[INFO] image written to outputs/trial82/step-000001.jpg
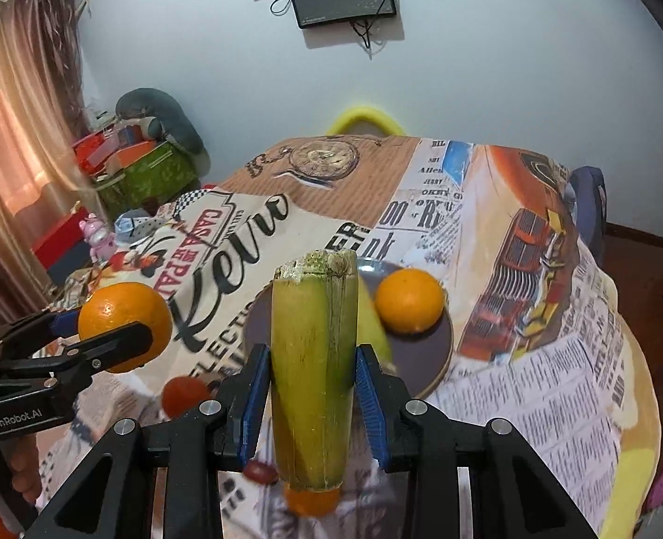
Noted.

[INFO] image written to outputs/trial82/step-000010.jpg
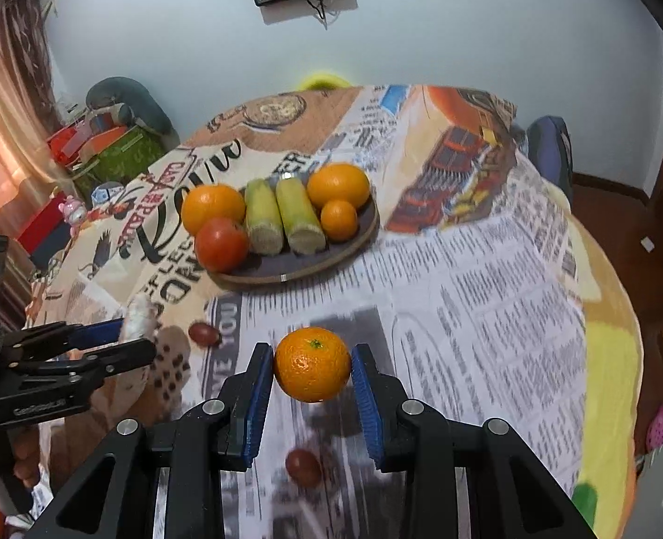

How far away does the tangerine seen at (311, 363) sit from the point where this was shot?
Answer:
About 110 millimetres
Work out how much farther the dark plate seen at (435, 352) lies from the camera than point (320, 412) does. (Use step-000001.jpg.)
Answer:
About 137 millimetres
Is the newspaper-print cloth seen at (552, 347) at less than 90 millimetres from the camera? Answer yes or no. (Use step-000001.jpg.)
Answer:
No
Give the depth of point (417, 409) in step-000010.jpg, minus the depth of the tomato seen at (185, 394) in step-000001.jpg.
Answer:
-127 millimetres
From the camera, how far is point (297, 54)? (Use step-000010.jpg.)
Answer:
About 1042 millimetres
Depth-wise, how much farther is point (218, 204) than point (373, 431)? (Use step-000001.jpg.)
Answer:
About 401 millimetres
